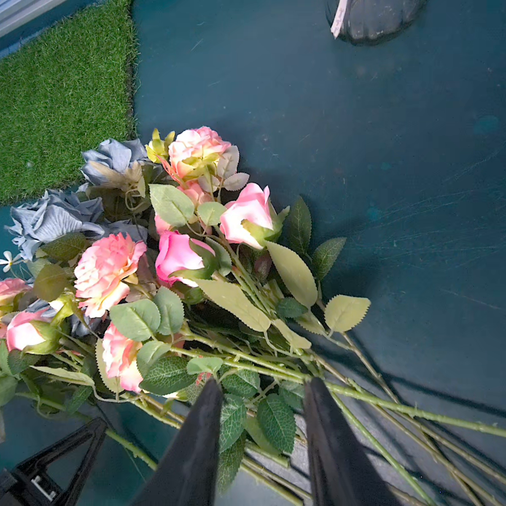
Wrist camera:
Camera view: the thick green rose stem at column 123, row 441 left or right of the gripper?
Left
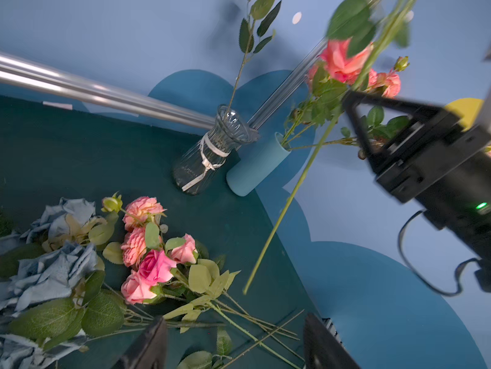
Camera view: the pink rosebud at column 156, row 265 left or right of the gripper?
Left
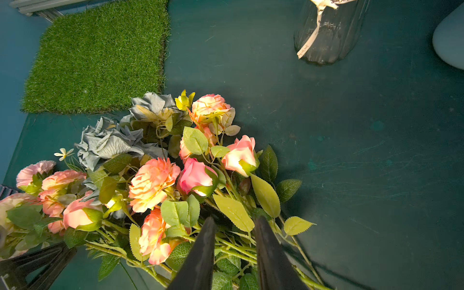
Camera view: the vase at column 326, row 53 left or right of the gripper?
Right
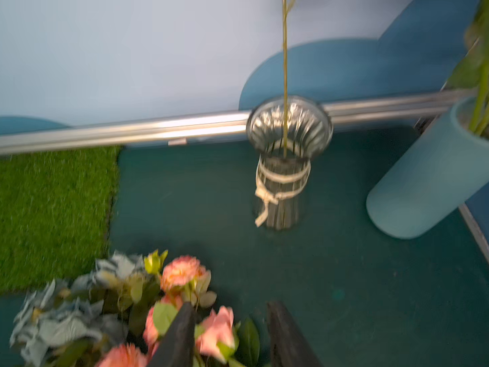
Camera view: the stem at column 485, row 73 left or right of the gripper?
Right
